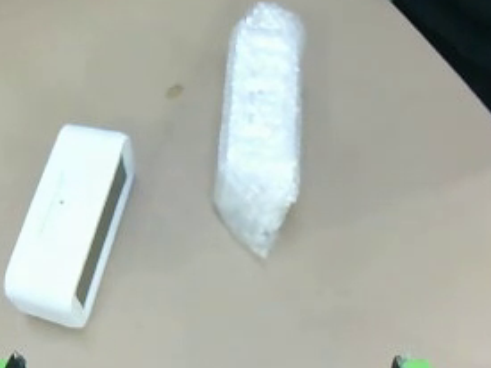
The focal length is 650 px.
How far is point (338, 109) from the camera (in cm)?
54.5
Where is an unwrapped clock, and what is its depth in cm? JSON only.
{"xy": [68, 220], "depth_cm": 42.2}
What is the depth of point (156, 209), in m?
0.51
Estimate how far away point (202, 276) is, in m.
0.48
